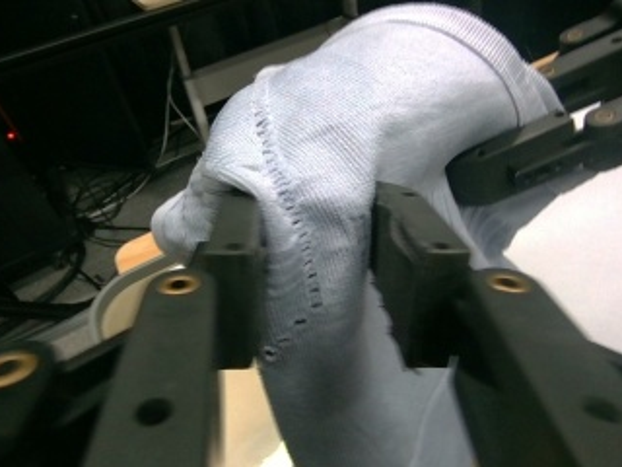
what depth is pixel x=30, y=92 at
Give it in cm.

The depth is 150.5 centimetres.

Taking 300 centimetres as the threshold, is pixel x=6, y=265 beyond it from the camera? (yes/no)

No

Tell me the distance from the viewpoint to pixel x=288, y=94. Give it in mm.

Estimated at 114 millimetres.

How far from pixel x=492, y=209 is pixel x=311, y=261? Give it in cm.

9.2 centimetres or so.

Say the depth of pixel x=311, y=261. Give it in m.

I'd estimate 0.102 metres.

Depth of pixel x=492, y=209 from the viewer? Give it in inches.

It's about 6.4 inches away.

